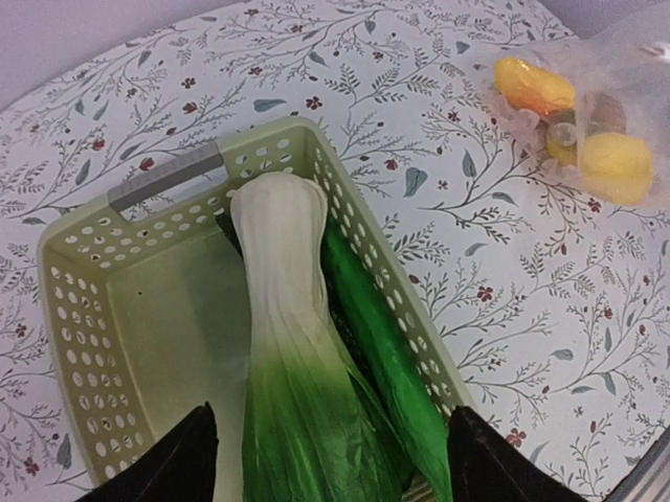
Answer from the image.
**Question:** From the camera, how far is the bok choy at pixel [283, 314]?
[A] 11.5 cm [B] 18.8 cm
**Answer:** B

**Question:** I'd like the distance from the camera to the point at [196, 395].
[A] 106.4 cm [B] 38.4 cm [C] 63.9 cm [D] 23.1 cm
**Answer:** D

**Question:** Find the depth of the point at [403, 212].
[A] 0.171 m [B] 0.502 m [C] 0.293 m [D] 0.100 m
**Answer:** C

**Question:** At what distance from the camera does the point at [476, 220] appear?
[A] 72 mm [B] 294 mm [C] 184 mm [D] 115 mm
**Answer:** B

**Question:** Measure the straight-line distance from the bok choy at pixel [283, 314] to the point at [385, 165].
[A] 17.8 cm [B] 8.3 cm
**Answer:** A

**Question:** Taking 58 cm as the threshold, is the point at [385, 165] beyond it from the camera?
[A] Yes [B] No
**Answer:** B

